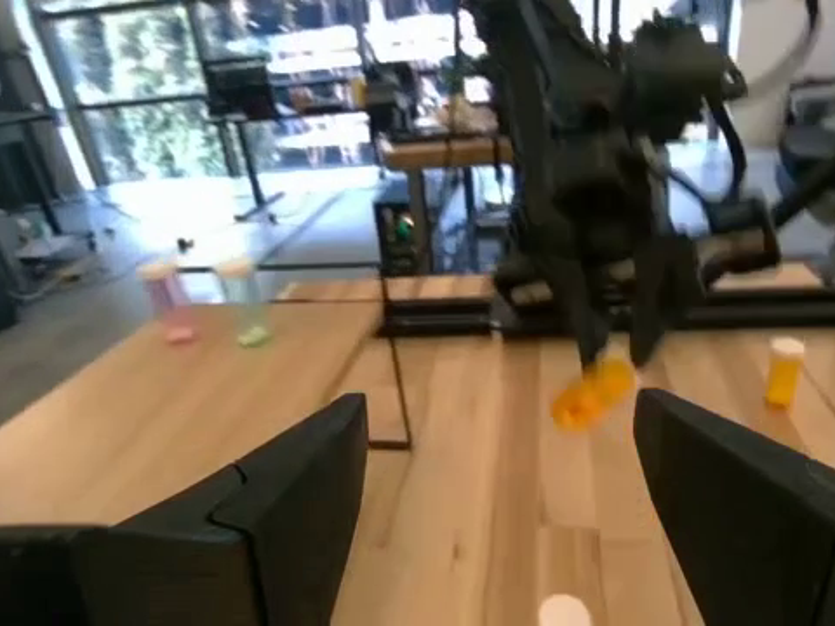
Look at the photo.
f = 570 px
<question>What left-right shift would put the TCP in line with the pink bottle? Reply in plain English.</question>
<answer>To line the gripper up with the pink bottle, it needs to move 238mm to the left.</answer>
<question>i need the depth for the pink bottle
Reply in plain English.</question>
<answer>Measured from the camera, the pink bottle is 438mm away.</answer>
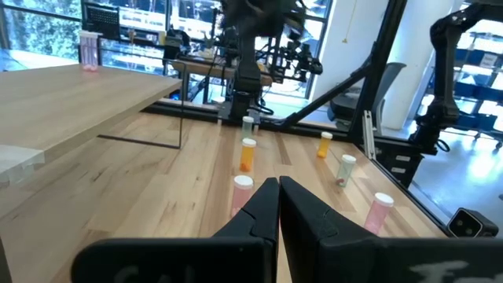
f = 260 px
<question>What left-right shift would put the TCP in line with the small orange bottle @ <248, 142>? Reply in plain English.</question>
<answer>To line the gripper up with the small orange bottle @ <248, 142>, it needs to move 22mm to the left.</answer>
<question>i need the depth for the pink bottle @ <383, 203>
Reply in plain English.</question>
<answer>Measured from the camera, the pink bottle @ <383, 203> is 365mm away.</answer>
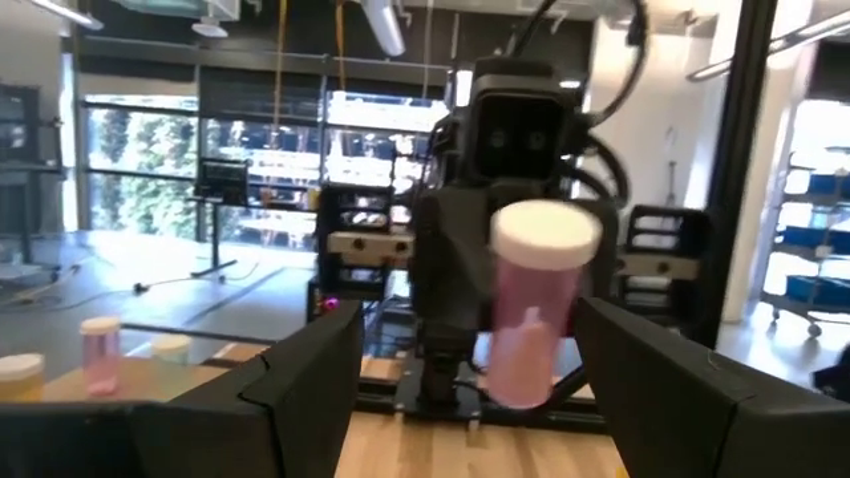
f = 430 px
<question>What left-right shift would put the TCP in line with the white cap @ <545, 231>? Reply in plain English.</question>
<answer>To line the gripper up with the white cap @ <545, 231>, it needs to move 19mm to the right.</answer>
<question>i need the depth for the white cap @ <545, 231>
Reply in plain English.</question>
<answer>Measured from the camera, the white cap @ <545, 231> is 108mm away.</answer>
